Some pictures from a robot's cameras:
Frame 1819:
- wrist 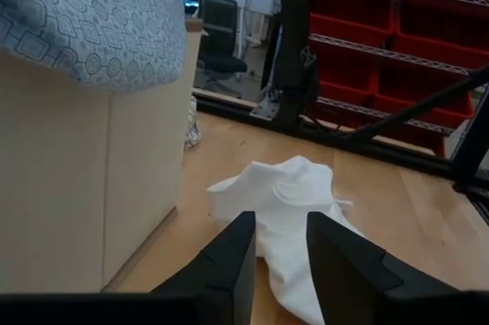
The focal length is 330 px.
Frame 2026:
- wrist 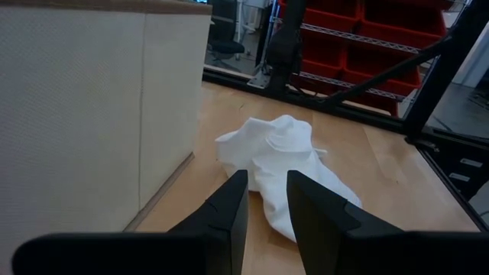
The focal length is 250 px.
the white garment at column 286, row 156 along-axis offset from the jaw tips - 181 millimetres
